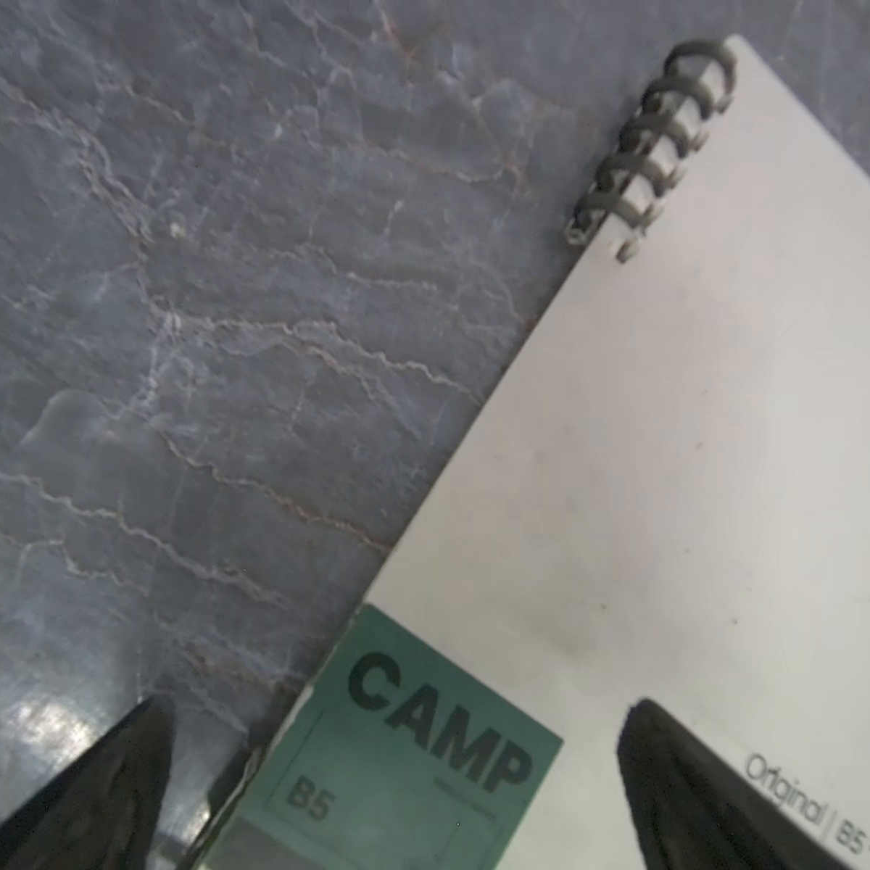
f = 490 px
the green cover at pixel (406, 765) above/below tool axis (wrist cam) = Down 0.014 m
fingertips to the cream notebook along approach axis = 0.034 m
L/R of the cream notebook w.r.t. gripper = Right
